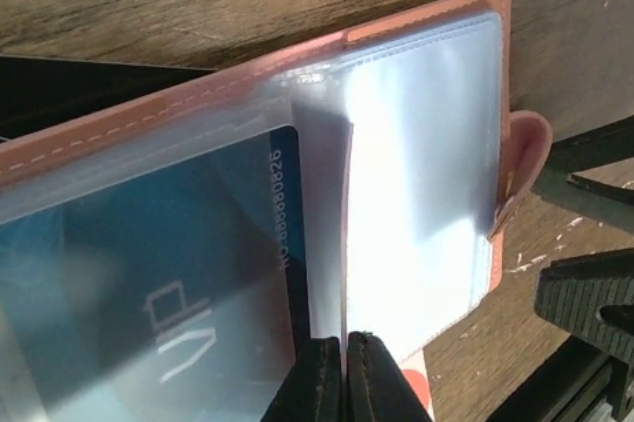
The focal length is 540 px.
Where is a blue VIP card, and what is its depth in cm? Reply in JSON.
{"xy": [153, 292], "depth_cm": 9.5}
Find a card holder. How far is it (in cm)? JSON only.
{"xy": [125, 253], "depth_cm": 8.9}
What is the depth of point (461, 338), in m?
0.20
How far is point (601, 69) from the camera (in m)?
0.20
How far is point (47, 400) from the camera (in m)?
0.09
